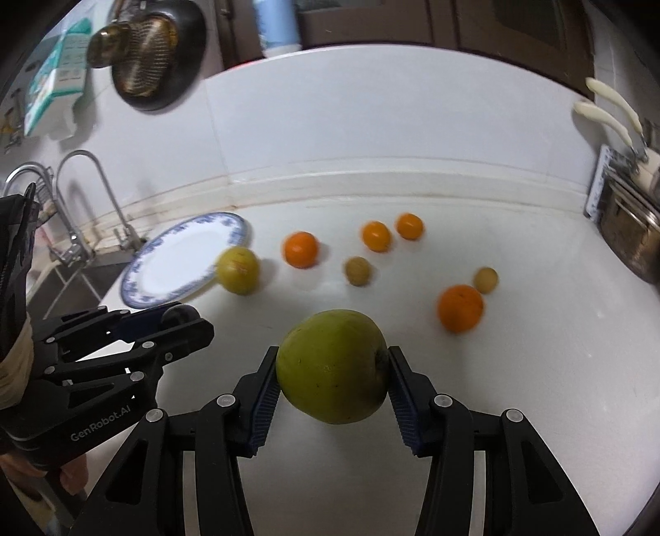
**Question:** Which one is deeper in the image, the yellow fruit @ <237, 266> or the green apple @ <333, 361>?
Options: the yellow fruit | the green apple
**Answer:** the yellow fruit

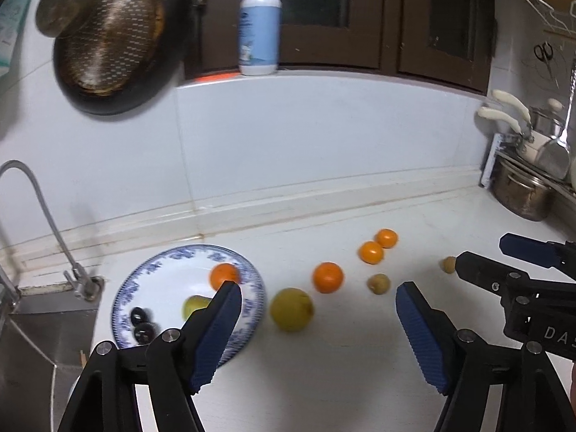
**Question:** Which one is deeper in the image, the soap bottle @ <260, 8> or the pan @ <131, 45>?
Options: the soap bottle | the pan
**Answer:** the soap bottle

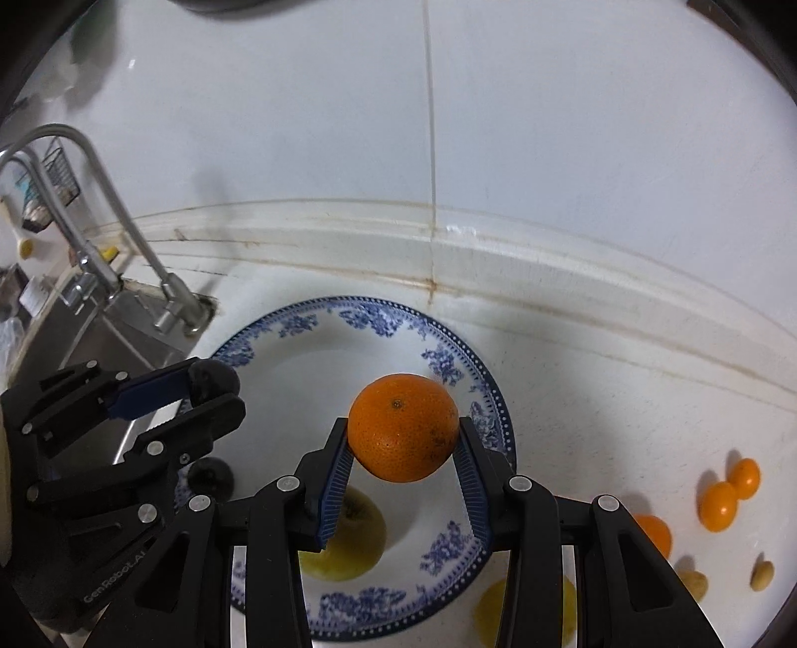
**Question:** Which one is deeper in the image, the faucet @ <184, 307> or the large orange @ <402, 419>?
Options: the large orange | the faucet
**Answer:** the faucet

